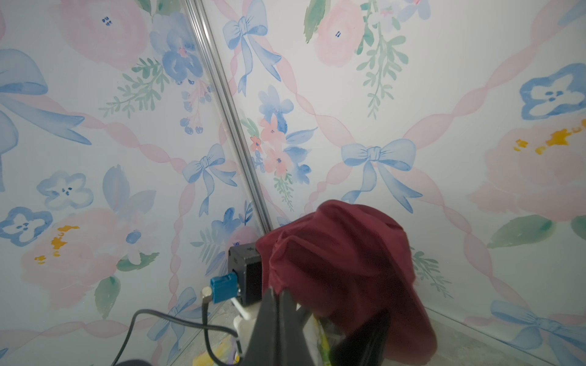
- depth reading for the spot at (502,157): 30 centimeters
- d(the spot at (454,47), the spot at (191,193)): 60 centimeters
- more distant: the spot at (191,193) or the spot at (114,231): the spot at (191,193)
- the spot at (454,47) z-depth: 28 centimeters
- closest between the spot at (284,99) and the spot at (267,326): the spot at (267,326)
